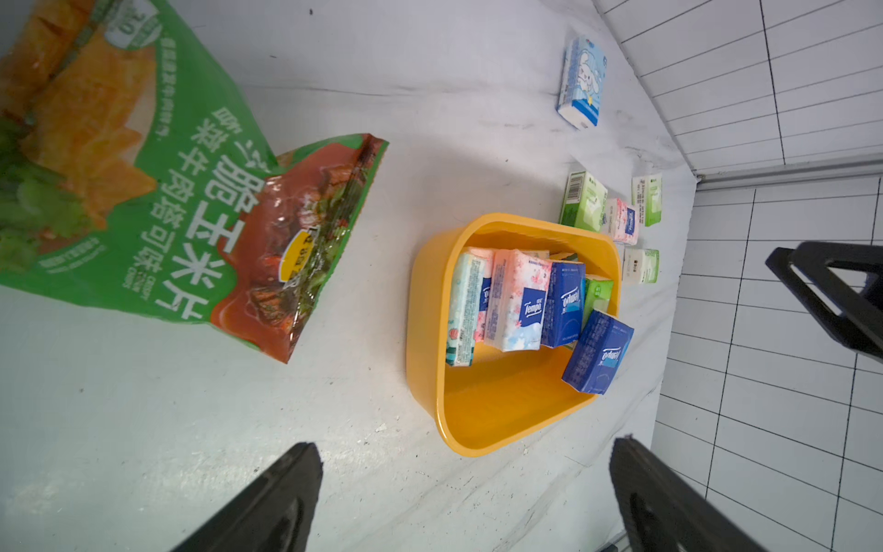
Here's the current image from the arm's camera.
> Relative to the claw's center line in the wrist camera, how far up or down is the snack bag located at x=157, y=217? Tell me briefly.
Target offset 0.054m up.
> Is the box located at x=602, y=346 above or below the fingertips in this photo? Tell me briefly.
In the photo, the box located at x=602, y=346 is above the fingertips.
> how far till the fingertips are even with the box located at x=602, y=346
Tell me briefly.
About 0.170m.
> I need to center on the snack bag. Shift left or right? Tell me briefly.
Left, no doubt.
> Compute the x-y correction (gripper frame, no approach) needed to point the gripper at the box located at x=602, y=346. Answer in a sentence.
Move 0.135m to the right and 0.096m down.
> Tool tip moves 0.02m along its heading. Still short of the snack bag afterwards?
Yes.
